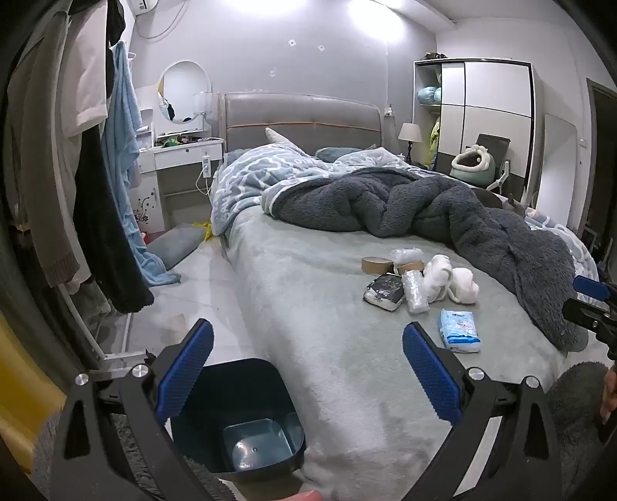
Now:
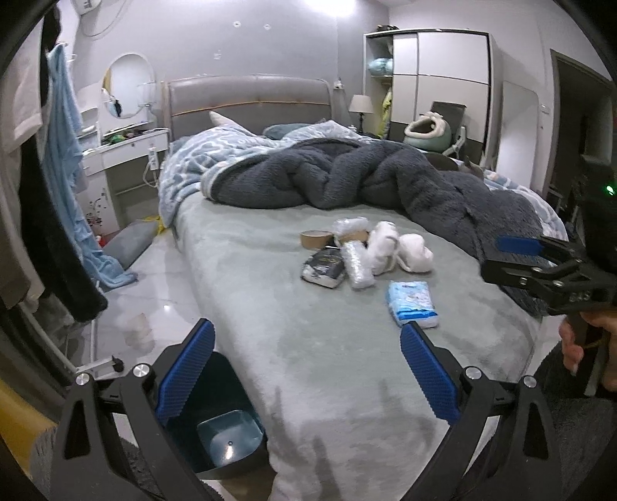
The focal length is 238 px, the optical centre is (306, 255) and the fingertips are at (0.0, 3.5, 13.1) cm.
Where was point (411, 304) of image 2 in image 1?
[459, 331]
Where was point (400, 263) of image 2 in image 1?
[449, 293]
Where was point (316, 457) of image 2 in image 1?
[362, 461]
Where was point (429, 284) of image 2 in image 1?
[474, 315]
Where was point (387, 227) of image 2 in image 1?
[442, 260]
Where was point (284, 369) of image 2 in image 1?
[344, 380]
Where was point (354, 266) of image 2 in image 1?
[413, 293]
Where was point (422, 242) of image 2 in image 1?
[471, 276]
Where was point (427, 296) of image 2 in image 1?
[472, 324]
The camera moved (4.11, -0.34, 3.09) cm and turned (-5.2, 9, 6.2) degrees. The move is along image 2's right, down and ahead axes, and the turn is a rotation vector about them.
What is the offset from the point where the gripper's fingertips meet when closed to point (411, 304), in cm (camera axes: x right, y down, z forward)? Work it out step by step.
In image 1: (459, 331)
Lens distortion: too large to triangulate
Depth by eye ≈ 25.5 cm
Right of the camera ≈ 12.3 cm
Down from the camera ≈ 5.8 cm
From the fingertips = (right, down, depth) - fingertips = (12.3, 5.8, 25.5) - (0.0, 3.5, 13.1) = (12.3, 2.3, 12.4) cm
Between the fingers? no
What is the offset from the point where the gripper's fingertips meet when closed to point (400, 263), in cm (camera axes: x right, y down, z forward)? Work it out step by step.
In image 1: (449, 293)
Lens distortion: too large to triangulate
Depth by eye ≈ 34.5 cm
Right of the camera ≈ 14.4 cm
Down from the camera ≈ 1.2 cm
From the fingertips = (right, down, depth) - fingertips = (14.4, 1.2, 34.5) - (0.0, 3.5, 13.1) = (14.4, -2.3, 21.4) cm
Between the fingers? no
